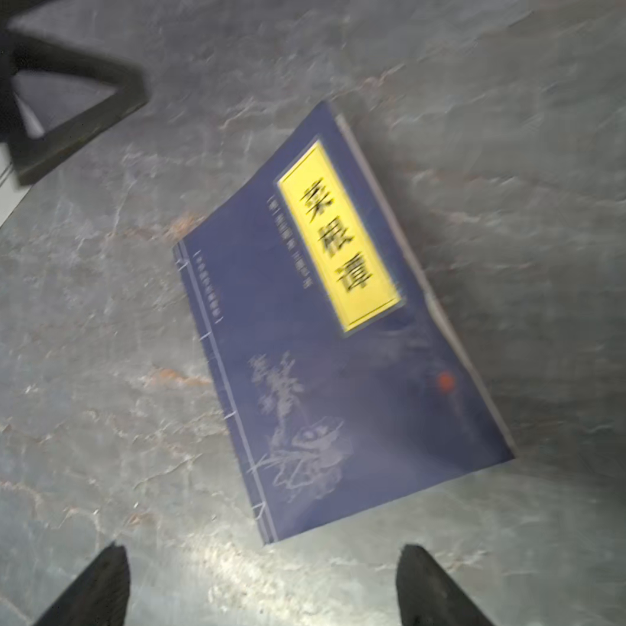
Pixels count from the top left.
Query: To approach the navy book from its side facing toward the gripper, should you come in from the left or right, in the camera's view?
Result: Left
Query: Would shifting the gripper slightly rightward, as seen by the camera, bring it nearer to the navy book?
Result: Yes
